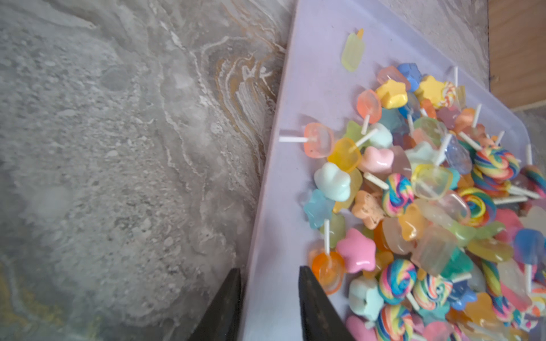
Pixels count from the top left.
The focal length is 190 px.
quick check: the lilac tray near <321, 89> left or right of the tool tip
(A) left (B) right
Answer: (B)
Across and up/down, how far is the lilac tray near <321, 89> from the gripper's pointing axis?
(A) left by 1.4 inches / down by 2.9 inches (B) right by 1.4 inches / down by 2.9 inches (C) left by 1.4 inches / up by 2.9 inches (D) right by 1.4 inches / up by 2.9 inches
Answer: (D)
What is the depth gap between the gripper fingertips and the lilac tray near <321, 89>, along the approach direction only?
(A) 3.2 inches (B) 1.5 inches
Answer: (A)
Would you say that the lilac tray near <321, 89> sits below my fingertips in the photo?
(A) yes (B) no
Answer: (B)
